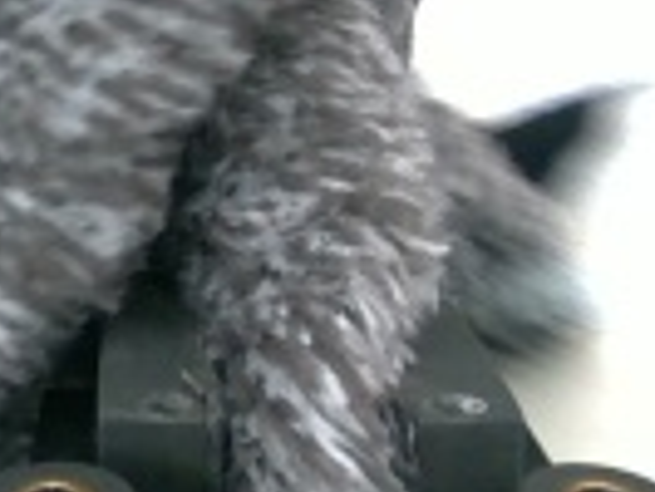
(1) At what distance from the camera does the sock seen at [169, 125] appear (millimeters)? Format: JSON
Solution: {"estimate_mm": 83}
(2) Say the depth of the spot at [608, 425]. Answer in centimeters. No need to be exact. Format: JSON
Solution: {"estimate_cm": 24}
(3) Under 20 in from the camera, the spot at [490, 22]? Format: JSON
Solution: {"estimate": true}
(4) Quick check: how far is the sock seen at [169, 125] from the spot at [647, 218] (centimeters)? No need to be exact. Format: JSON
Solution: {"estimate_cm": 20}
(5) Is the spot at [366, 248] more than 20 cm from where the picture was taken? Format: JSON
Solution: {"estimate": false}
